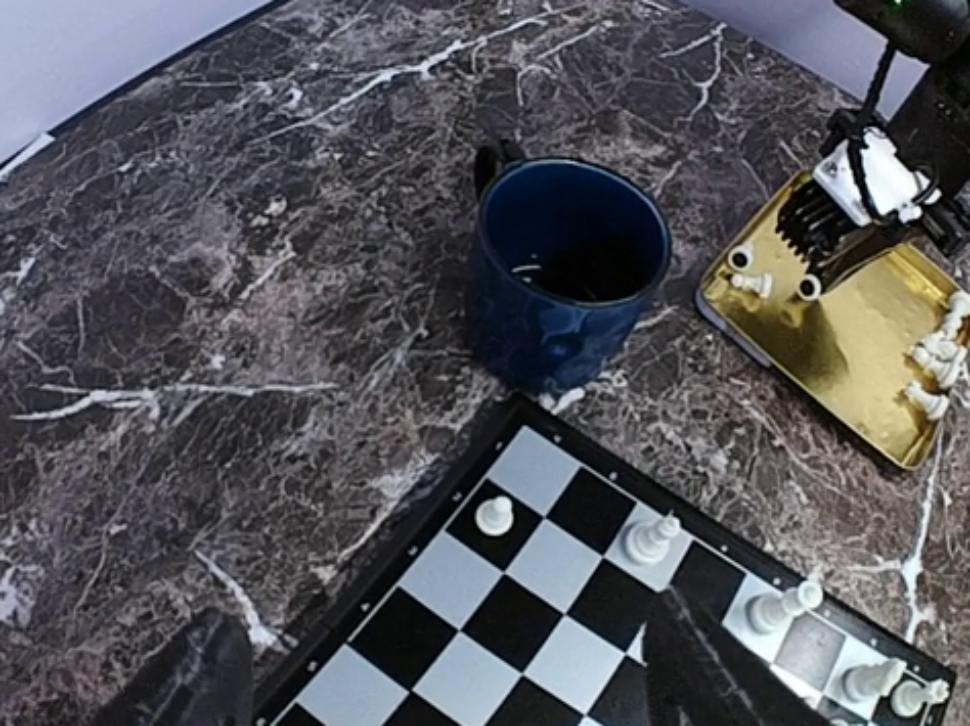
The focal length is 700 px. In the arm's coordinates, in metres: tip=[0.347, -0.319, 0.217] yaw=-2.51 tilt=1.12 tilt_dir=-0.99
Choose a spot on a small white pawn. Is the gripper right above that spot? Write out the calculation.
Small white pawn: at (911, 696)
Where the gripper would land: (396, 716)
Gap right in the picture ~ 0.237 m
Gap up in the picture ~ -0.023 m (measured in the arm's xy plane; from this camera angle, the point appears above the landing spot)
Picture right, in the arm's axes = (cos(yaw), sin(yaw)) = (cos(-2.51), sin(-2.51)) = (-0.807, -0.590)
Picture up, in the arm's axes = (-sin(yaw), cos(yaw)) = (0.590, -0.807)
Move = gap right * picture right + gap up * picture up = 0.237 * (-0.807, -0.590) + (-0.023) * (0.590, -0.807) = (-0.205, -0.121) m
Target = tip + move = (0.347, -0.319) + (-0.205, -0.121) = (0.142, -0.440) m
Length of the move = sqrt((-0.205)**2 + (-0.121)**2) = 0.238 m
Lined up (within 0.02 m)? 0.238 >= 0.02, so no
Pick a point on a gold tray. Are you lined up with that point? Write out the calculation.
Gold tray: at (844, 346)
Where the gripper would land: (396, 716)
Gap right in the picture ~ 0.269 m
Gap up in the picture ~ 0.188 m
Picture right, in the arm's axes = (cos(yaw), sin(yaw)) = (cos(-2.51), sin(-2.51)) = (-0.807, -0.590)
Picture up, in the arm's axes = (-sin(yaw), cos(yaw)) = (0.590, -0.807)
Move = gap right * picture right + gap up * picture up = 0.269 * (-0.807, -0.590) + 0.188 * (0.590, -0.807) = (-0.106, -0.310) m
Target = tip + move = (0.347, -0.319) + (-0.106, -0.310) = (0.241, -0.629) m
Length of the move = sqrt((-0.106)**2 + (-0.310)**2) = 0.328 m
Lined up (within 0.02 m)? 0.328 >= 0.02, so no
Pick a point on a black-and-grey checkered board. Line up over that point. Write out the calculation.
Black-and-grey checkered board: at (479, 645)
Where the gripper would land: (396, 716)
Gap right in the picture ~ 0.033 m
Gap up in the picture ~ 0.029 m
Picture right, in the arm's axes = (cos(yaw), sin(yaw)) = (cos(-2.51), sin(-2.51)) = (-0.807, -0.590)
Picture up, in the arm's axes = (-sin(yaw), cos(yaw)) = (0.590, -0.807)
Move = gap right * picture right + gap up * picture up = 0.033 * (-0.807, -0.590) + 0.029 * (0.590, -0.807) = (-0.010, -0.043) m
Target = tip + move = (0.347, -0.319) + (-0.010, -0.043) = (0.337, -0.362) m
Length of the move = sqrt((-0.010)**2 + (-0.043)**2) = 0.044 m
Already lined up (within 0.02 m)? 0.044 >= 0.02, so no
